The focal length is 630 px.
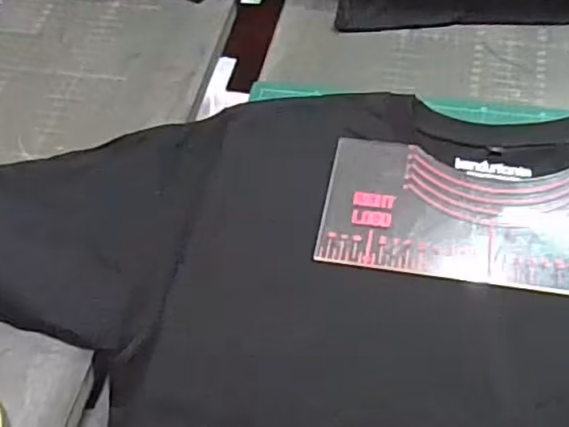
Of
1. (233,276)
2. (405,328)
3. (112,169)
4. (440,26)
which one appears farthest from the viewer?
(440,26)

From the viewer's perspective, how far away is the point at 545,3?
0.587 metres

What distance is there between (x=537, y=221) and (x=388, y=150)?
132mm

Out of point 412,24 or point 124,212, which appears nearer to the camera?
point 124,212

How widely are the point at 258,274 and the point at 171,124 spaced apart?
18.0 cm

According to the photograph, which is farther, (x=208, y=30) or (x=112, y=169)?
(x=208, y=30)

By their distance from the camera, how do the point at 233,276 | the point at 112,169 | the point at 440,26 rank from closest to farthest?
the point at 233,276, the point at 112,169, the point at 440,26

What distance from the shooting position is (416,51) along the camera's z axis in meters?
0.589

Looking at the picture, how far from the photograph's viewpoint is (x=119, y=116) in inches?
23.16

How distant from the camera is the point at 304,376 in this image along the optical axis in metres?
0.435

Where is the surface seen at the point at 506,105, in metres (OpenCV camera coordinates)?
(0.195, -0.095, 0.541)

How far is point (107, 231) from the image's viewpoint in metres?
0.512

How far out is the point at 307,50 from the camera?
610 mm

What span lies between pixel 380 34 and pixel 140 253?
31.0cm

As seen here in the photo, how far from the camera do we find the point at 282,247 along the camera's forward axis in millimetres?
486

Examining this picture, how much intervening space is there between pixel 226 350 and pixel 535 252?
0.238m

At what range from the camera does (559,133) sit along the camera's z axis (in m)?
0.512

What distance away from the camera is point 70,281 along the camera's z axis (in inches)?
19.25

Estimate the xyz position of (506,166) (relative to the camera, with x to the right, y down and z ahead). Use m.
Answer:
(0.180, -0.038, 0.501)

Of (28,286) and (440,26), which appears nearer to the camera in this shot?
(28,286)

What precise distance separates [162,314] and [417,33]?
358 millimetres

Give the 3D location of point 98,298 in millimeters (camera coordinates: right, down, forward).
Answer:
(-139, 64, 482)

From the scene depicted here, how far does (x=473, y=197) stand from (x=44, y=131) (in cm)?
38.9
